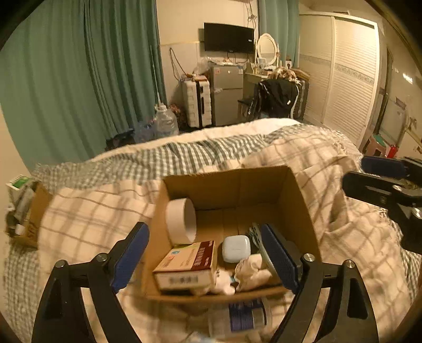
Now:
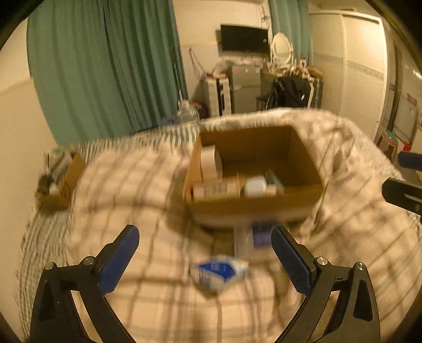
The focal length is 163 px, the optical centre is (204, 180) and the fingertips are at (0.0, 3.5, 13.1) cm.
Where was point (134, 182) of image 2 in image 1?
[93, 240]
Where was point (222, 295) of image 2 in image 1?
out of view
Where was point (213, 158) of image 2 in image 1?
[182, 218]
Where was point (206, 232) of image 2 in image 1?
[178, 309]
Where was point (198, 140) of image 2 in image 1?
[163, 188]
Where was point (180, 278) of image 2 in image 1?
out of view
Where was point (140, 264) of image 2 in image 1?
out of view
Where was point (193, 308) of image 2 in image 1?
out of view
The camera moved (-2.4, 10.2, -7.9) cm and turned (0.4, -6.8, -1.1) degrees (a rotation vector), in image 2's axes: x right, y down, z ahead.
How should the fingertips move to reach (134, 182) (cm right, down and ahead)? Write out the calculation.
In image 1: (93, 240)
Lens distortion: too large to triangulate
Depth: about 31.1 cm
Right of the camera: about -14.3 cm
Down from the camera: about 0.4 cm
Offset = (right, down, depth) - fingertips = (-14.3, 0.4, 31.1) - (0.0, 3.5, 13.1) = (-14.3, -3.1, 18.0) cm
Between the fingers? no
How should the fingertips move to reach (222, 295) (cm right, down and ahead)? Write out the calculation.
In image 1: out of view, so can't triangulate
Depth: about 17.7 cm
Right of the camera: about 2.4 cm
Down from the camera: about 15.3 cm
Offset = (right, down, depth) - fingertips = (2.4, 15.3, 17.7) - (0.0, 3.5, 13.1) = (2.4, 11.8, 4.6) cm
Between the fingers? no
